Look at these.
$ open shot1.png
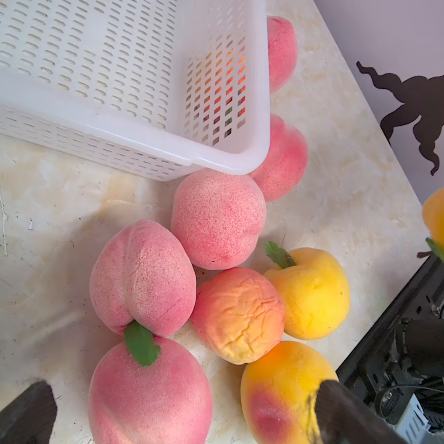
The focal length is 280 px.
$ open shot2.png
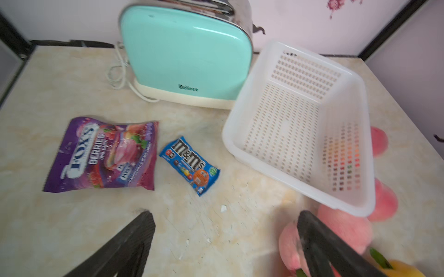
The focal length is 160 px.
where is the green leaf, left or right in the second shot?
Right.
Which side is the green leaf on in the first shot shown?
Left.
